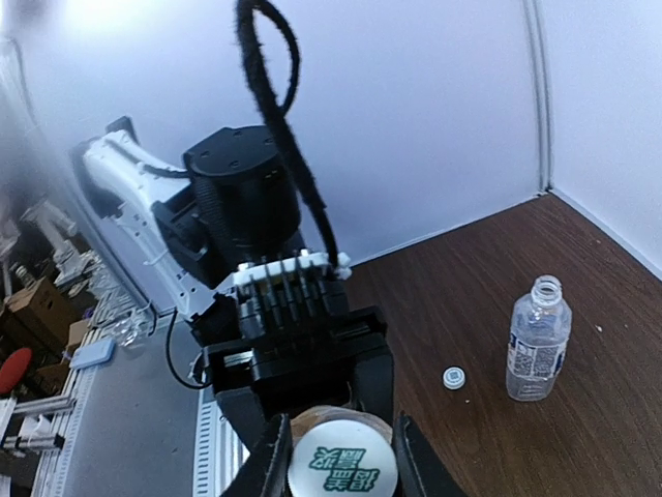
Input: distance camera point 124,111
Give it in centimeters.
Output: 51.7
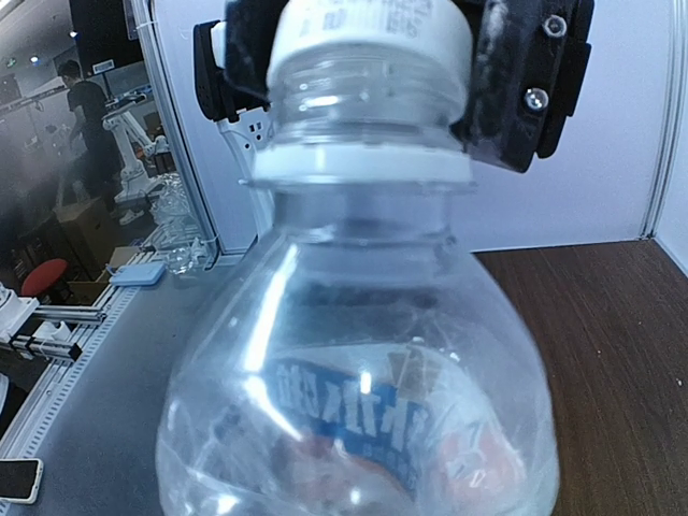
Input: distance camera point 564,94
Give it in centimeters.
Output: 10.2
